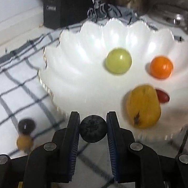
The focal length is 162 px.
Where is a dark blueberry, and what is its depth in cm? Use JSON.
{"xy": [92, 128], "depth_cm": 11.7}
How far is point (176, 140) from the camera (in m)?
0.202
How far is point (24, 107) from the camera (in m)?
0.255
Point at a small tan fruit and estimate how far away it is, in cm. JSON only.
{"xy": [24, 142], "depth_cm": 19.0}
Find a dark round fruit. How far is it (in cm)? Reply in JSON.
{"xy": [26, 125], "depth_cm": 20.7}
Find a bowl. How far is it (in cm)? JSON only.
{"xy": [84, 59], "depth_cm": 32.0}
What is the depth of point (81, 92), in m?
0.267
